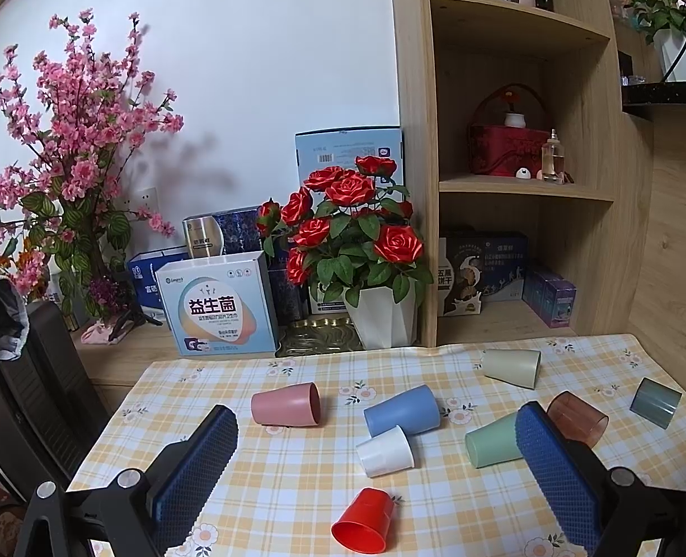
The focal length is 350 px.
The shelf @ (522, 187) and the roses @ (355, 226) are 32.3 centimetres apart.
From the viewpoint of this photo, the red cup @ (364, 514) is 31.0 centimetres away.
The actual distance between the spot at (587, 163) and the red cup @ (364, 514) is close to 83.3 centimetres.
